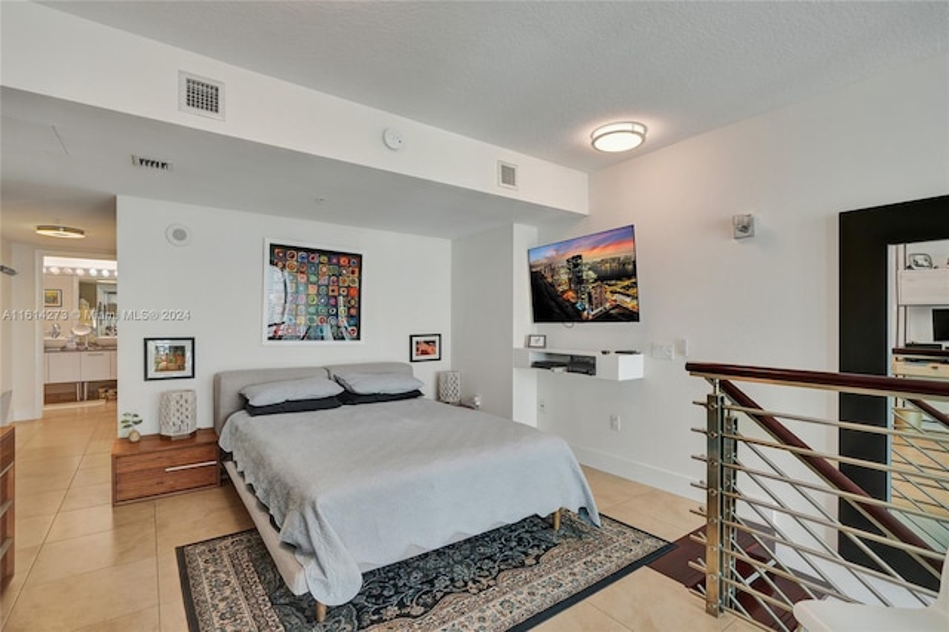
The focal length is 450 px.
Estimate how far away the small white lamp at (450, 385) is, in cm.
513.3
